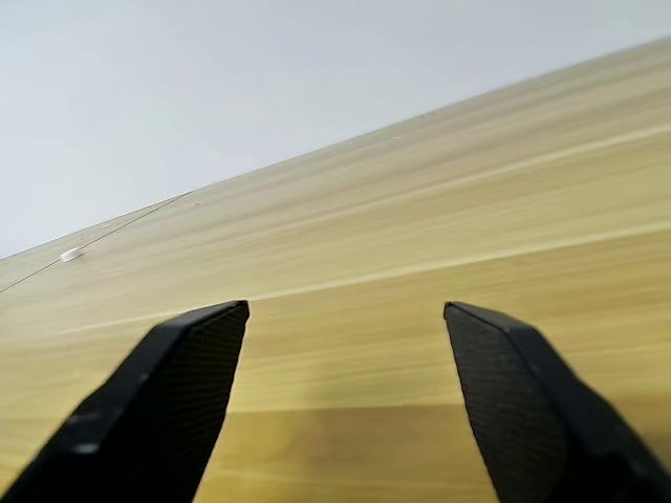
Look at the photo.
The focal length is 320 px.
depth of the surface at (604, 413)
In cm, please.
5.1
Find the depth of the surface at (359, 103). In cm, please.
51.0
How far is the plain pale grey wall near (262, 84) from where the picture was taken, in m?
0.505
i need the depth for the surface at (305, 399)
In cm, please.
13.1
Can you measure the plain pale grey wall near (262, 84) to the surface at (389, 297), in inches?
19.0
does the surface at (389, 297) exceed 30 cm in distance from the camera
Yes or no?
no
